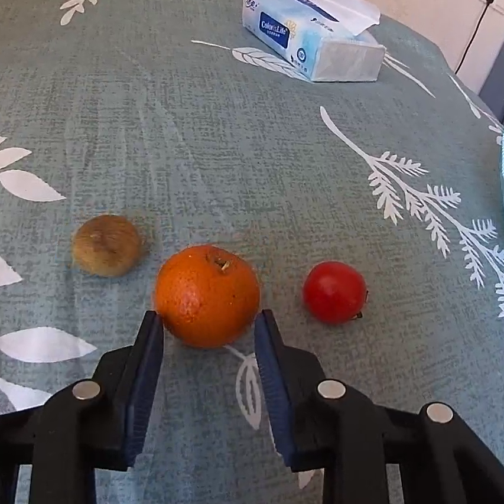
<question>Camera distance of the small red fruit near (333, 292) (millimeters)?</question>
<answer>140</answer>
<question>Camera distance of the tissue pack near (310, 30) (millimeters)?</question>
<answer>259</answer>
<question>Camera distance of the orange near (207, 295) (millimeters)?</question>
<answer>116</answer>
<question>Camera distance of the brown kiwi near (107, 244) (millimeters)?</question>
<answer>138</answer>
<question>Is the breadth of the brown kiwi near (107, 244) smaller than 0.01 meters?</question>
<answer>no</answer>
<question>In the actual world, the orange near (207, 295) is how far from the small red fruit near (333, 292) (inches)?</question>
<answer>2.2</answer>
